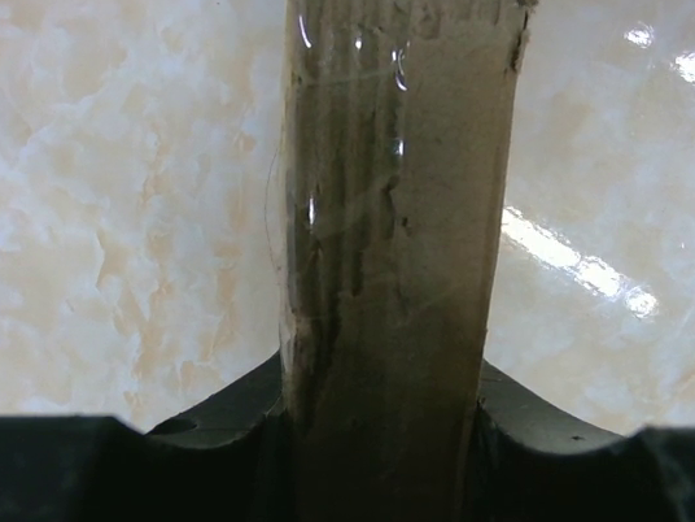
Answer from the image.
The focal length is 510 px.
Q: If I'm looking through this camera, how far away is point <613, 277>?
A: About 7.6 in.
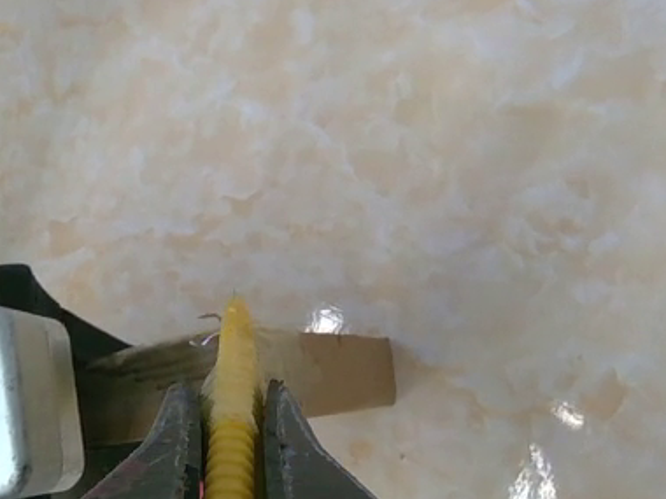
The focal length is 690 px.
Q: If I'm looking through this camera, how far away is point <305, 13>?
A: About 16.2 in.
